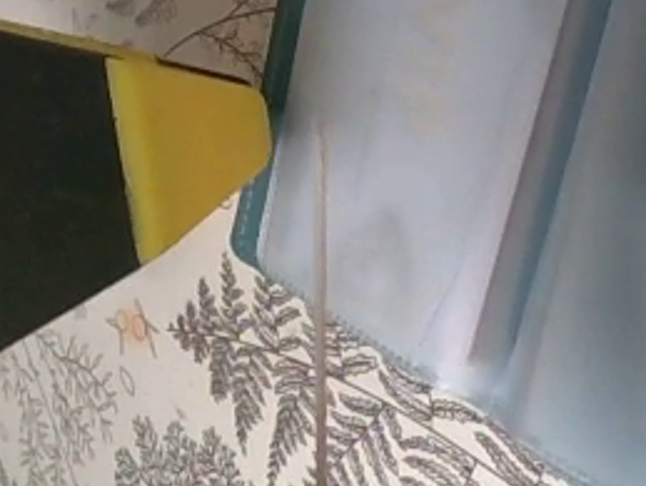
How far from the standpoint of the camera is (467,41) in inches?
6.40

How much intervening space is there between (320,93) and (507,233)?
5.1 cm

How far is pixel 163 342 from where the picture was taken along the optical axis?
0.854 ft

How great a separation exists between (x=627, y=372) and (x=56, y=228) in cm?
9.3

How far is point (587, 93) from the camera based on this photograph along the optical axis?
0.15 m

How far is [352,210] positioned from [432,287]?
0.03 metres

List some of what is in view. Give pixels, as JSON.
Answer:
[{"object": "thin pale credit card", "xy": [320, 372]}]

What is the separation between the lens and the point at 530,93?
0.15 metres

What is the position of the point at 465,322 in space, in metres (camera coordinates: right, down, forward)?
(0.025, 0.014, 0.170)

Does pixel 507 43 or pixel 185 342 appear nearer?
pixel 507 43

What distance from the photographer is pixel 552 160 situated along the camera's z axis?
0.15m

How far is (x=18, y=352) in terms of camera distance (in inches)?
12.86

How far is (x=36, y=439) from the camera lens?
0.32 meters

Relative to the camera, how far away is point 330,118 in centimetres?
18.9

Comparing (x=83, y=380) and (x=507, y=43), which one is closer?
(x=507, y=43)

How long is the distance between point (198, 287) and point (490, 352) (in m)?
0.10

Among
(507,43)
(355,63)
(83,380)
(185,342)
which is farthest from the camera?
(83,380)

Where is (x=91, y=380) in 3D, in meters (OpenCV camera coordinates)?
(-0.069, 0.040, 0.291)
